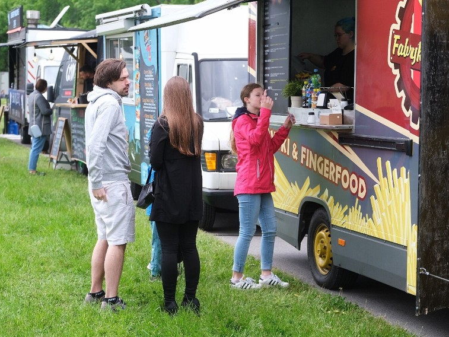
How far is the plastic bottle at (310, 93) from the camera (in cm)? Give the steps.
Opposite edges: (311, 79), (308, 107)
Real size ≈ 25.0 cm
Apparent size = √((311 − 308)² + (107 − 79)²) = 28 px
Focal length ≈ 1310 px
Depth = focal length × real size ÷ apparent size = 1310 × 25.0 ÷ 28 = 1169.6 cm
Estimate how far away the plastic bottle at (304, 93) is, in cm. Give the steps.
Opposite edges: (305, 80), (304, 107)
Real size ≈ 24.6 cm
Apparent size = √((305 − 304)² + (107 − 80)²) = 27 px
Depth = focal length × real size ÷ apparent size = 1310 × 24.6 ÷ 27 = 1193.6 cm
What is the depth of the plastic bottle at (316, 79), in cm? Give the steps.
Opposite edges: (316, 68), (316, 88)
Real size ≈ 17.6 cm
Apparent size = 88 − 68 = 20 px
Depth = focal length × real size ÷ apparent size = 1310 × 17.6 ÷ 20 = 1152.8 cm
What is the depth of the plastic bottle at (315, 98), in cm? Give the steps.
Opposite edges: (316, 88), (312, 108)
Real size ≈ 17.5 cm
Apparent size = √((316 − 312)² + (108 − 88)²) = 20 px
Depth = focal length × real size ÷ apparent size = 1310 × 17.5 ÷ 20 = 1146.2 cm
